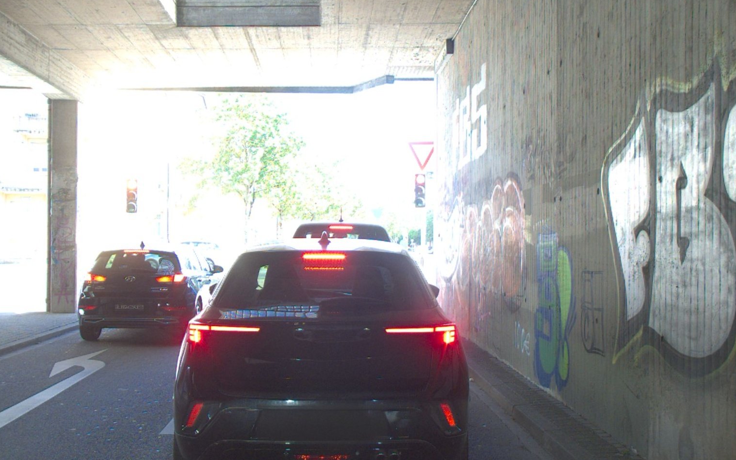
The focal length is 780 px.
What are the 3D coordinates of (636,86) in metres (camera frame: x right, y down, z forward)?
(1.93, -0.98, 5.63)

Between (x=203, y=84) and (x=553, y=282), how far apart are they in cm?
1129

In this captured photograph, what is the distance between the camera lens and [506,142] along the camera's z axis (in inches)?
384

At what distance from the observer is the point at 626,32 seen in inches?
232

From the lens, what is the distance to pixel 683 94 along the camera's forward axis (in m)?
4.97

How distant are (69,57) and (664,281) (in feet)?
40.3

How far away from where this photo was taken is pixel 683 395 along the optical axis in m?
4.90

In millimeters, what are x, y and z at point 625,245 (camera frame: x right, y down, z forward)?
(1935, 108, 5886)

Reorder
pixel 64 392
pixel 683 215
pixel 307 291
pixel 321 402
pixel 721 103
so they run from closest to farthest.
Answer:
pixel 321 402 → pixel 721 103 → pixel 683 215 → pixel 307 291 → pixel 64 392

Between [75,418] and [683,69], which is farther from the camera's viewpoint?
[75,418]

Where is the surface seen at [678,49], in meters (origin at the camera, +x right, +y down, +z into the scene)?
(2.00, -1.11, 5.07)

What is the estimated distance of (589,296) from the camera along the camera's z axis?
6.72 m

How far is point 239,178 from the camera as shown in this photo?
2102 inches

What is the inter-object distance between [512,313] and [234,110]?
4680cm

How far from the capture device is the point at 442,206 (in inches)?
594

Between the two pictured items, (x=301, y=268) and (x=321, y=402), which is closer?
(x=321, y=402)

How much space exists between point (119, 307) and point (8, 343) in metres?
1.54

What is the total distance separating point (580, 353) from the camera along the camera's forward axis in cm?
689

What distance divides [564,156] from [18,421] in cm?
535

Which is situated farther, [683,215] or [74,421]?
[74,421]

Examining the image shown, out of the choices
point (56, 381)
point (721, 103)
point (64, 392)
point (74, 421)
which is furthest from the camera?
point (56, 381)

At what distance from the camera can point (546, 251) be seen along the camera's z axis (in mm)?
7942

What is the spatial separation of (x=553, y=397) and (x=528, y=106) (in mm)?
3097
